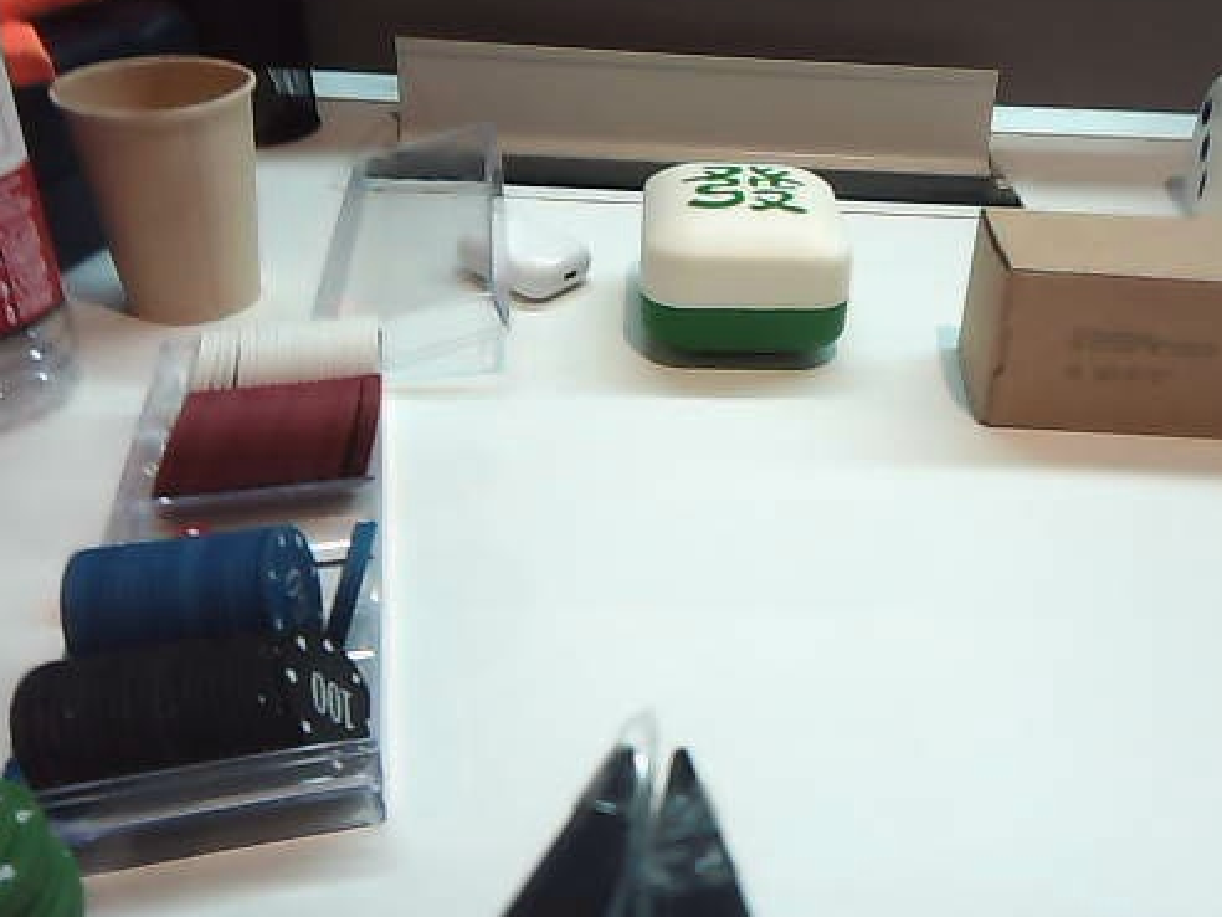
End to end, the paper cup @ column 167, row 185 spans about 108 mm.
The Euclidean distance from the paper cup @ column 167, row 185 to the white-and-green case @ column 741, row 264 measures 226 mm.
